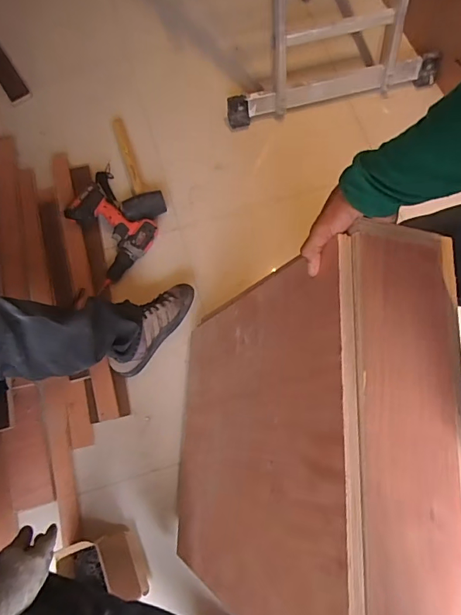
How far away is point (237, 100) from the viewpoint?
48.87 inches

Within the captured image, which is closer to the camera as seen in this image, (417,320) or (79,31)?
(417,320)

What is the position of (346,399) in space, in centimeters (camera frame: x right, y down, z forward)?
(12.4, 9.9, 48.9)

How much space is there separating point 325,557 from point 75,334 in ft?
1.985

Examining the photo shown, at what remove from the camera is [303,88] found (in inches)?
48.86

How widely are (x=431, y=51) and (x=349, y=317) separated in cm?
109.2

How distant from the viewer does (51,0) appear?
4.629 ft

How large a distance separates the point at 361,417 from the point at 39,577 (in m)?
0.542

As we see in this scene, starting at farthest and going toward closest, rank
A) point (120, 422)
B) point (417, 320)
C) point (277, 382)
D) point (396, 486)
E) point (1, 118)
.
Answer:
point (1, 118) > point (120, 422) > point (277, 382) > point (417, 320) > point (396, 486)

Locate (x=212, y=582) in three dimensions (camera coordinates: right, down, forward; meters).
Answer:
(-0.031, 0.463, 0.771)

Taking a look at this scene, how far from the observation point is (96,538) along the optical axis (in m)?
1.009

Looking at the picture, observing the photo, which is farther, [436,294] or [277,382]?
[277,382]

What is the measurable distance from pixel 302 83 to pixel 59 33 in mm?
764

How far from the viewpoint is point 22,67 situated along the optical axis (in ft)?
4.412

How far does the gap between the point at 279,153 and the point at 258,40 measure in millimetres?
403

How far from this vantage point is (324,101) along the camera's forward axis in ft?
4.198

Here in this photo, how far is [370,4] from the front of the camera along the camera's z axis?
1.381 m

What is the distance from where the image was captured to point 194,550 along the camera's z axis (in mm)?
894

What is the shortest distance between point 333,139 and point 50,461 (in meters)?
1.140

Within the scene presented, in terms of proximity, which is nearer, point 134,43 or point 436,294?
point 436,294

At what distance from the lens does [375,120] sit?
131.2 centimetres

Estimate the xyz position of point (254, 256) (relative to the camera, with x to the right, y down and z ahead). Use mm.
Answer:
(67, -140, 1241)

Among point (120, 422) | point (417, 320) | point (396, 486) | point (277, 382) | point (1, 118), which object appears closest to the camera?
point (396, 486)
